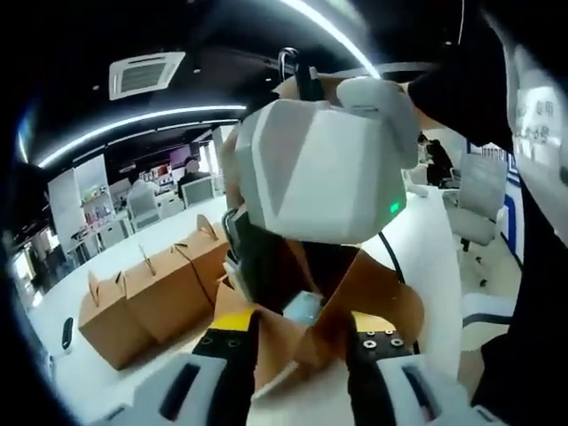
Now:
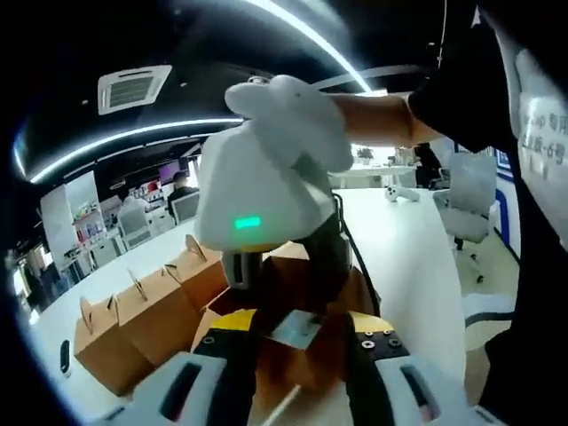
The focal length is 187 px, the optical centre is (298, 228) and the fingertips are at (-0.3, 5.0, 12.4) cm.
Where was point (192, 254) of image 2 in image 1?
[202, 233]
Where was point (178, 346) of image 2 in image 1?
[183, 322]
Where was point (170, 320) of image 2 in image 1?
[177, 297]
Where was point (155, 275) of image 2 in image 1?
[165, 252]
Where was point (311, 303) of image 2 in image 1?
[318, 286]
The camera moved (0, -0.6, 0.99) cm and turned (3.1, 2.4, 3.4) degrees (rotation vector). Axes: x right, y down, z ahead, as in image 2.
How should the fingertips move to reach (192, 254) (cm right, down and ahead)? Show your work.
In image 1: (202, 233)
Lens distortion: too large to triangulate
Depth by eye ≈ 23.8 cm
Right of the camera ≈ -15.4 cm
Down from the camera ≈ 3.7 cm
Offset = (right, down, depth) − fingertips = (-15.4, 3.7, 23.8) − (-0.3, 5.0, 12.4) = (-15.1, -1.3, 11.4) cm
Between the fingers? no
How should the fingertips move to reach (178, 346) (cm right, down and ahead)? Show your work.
In image 1: (183, 322)
Lens distortion: too large to triangulate
Depth by eye ≈ 16.2 cm
Right of the camera ≈ -14.8 cm
Down from the camera ≈ 14.7 cm
Offset = (right, down, depth) − fingertips = (-14.8, 14.7, 16.2) − (-0.3, 5.0, 12.4) = (-14.5, 9.7, 3.8) cm
Between the fingers? no
